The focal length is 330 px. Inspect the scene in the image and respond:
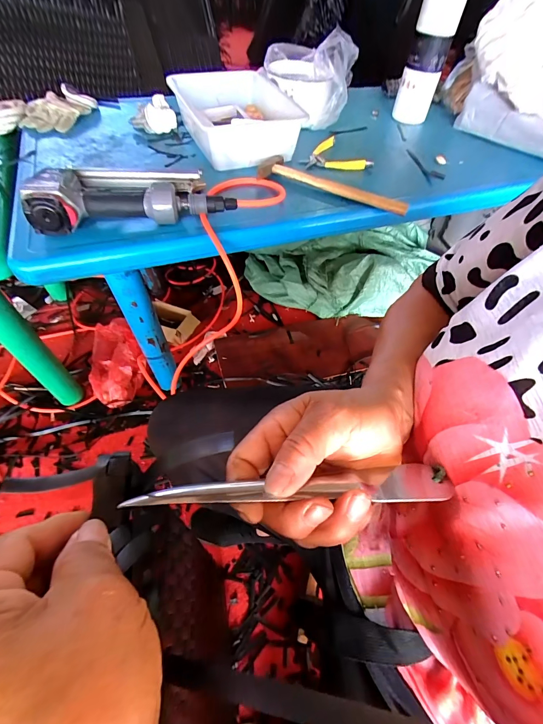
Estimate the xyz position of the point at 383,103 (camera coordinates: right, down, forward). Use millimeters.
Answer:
(305, -699, 905)

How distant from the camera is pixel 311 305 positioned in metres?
1.083

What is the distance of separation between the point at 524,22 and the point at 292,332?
2.810 feet

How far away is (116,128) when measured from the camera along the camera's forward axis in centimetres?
73.1

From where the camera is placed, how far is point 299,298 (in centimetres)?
108.9

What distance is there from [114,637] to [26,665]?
0.067 feet

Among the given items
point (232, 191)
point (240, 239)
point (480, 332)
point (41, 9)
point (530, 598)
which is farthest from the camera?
point (41, 9)

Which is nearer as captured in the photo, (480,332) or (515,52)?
(480,332)

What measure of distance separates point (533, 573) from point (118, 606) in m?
0.174

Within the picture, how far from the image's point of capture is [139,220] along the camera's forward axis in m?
0.510

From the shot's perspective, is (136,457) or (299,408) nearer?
(299,408)

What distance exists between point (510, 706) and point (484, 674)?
16 millimetres

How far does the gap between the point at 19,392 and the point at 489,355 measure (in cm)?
107.8

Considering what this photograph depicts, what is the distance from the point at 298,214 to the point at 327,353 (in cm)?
50.8

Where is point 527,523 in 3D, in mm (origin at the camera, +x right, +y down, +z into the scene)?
(121, 76, 152)

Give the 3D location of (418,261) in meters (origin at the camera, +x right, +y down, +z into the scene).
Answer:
(0.464, -0.316, 1.039)

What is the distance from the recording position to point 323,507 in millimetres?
157

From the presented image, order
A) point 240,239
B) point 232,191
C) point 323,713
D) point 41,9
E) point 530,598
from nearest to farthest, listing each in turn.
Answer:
point 323,713 → point 530,598 → point 240,239 → point 232,191 → point 41,9

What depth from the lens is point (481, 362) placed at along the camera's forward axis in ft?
0.649

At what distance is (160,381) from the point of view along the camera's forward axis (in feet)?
2.851

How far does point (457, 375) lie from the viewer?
20.5 cm

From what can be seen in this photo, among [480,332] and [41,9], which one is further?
[41,9]

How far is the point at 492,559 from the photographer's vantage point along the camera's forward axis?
0.162 metres
